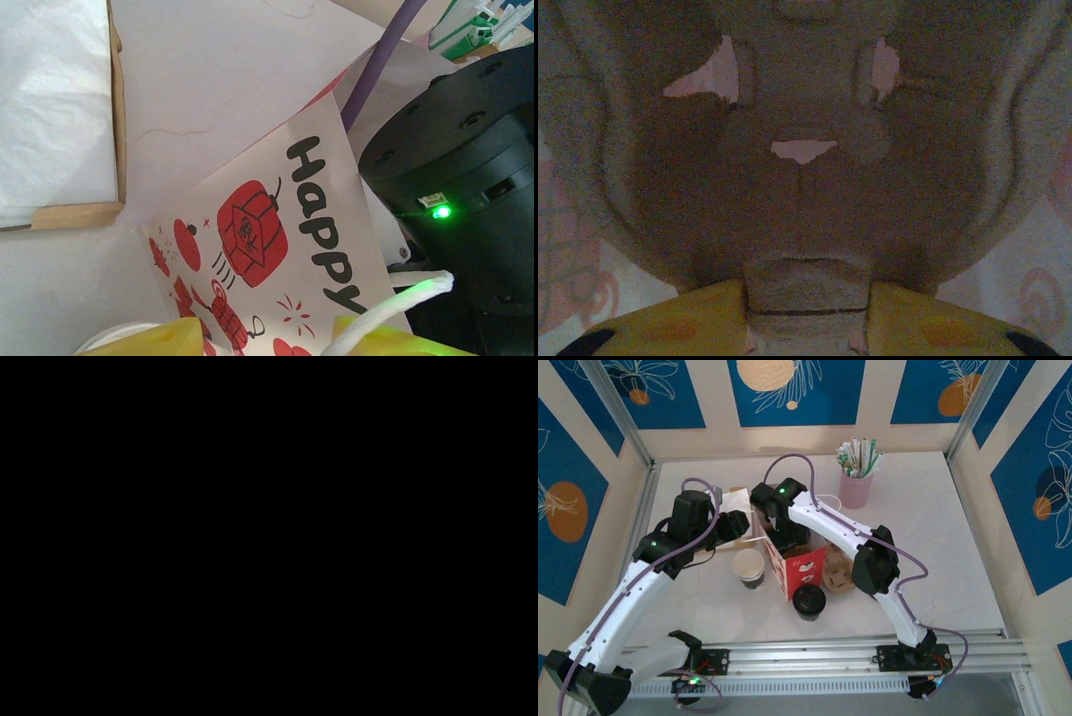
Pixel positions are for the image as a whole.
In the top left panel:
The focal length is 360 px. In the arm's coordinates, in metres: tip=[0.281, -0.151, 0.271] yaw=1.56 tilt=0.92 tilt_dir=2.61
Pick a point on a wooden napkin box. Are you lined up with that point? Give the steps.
Wooden napkin box: at (115, 103)
Spot straight below the gripper: (103, 324)
Offset right in the image ~ -0.018 m (measured in the arm's xy plane; from this camera angle, the point appears right of the landing spot)
Offset up in the image ~ 0.189 m
Image right, in the arm's axes = (cos(yaw), sin(yaw)) = (cos(1.56), sin(1.56)) = (0.011, 1.000)
Image up, in the arm's axes = (-sin(yaw), cos(yaw)) = (-1.000, 0.011)
Move = offset right * image right + offset up * image up = -0.018 * (0.011, 1.000) + 0.189 * (-1.000, 0.011) = (-0.189, -0.016) m
Goal = tip + move = (0.281, -0.151) + (-0.189, -0.016) = (0.092, -0.167) m
Distance to move = sqrt((-0.189)**2 + (-0.016)**2) = 0.190 m
Lined up (within 0.02 m)? 0.190 >= 0.02, so no
